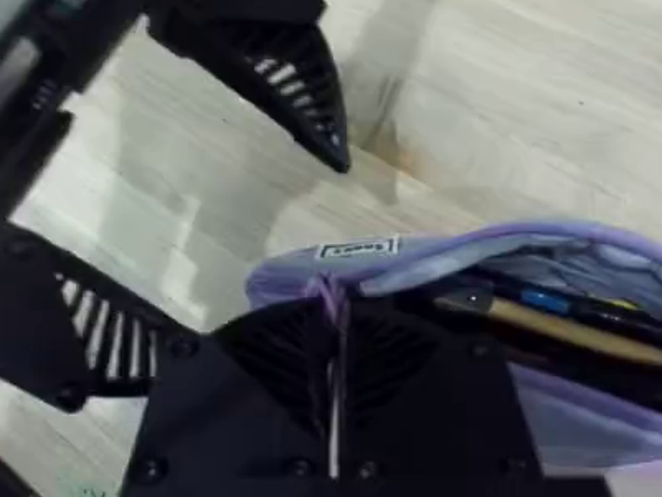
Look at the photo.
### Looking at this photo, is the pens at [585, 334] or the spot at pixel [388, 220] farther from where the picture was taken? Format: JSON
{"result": "spot at pixel [388, 220]"}

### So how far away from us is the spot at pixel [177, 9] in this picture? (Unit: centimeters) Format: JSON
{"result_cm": 21}

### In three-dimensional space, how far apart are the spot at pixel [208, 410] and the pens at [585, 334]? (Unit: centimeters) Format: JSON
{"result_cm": 20}

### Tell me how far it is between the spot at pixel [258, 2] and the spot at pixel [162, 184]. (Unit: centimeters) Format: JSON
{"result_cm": 19}

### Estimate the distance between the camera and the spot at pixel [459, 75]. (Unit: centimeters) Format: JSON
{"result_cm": 34}

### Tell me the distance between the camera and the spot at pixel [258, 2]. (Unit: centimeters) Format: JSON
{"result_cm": 22}

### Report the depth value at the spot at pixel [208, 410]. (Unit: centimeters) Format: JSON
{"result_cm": 13}

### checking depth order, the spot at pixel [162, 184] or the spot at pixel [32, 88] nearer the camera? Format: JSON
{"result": "spot at pixel [32, 88]"}

